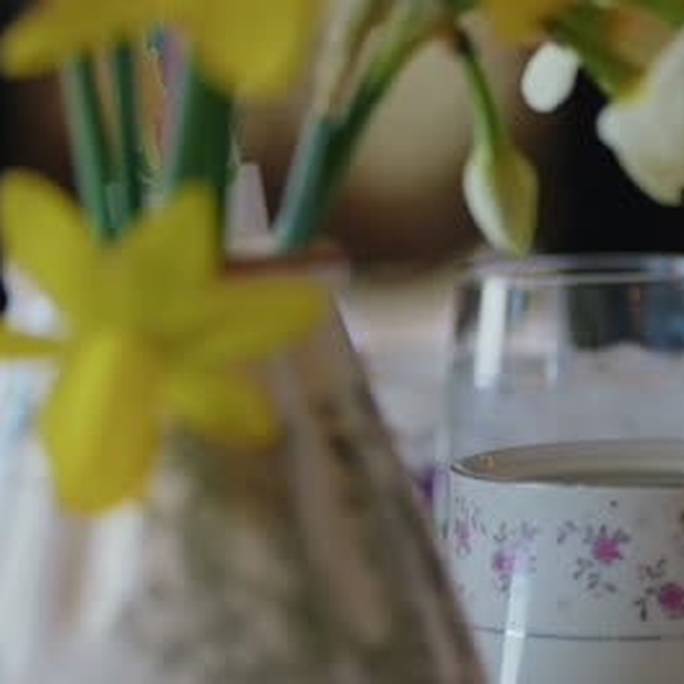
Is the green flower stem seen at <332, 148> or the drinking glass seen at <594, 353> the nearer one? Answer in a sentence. For the green flower stem seen at <332, 148> versus the drinking glass seen at <594, 353>, closer to the camera is the green flower stem.
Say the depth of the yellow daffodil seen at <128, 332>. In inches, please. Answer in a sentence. The estimated depth of the yellow daffodil seen at <128, 332> from the camera is 19.4 inches.
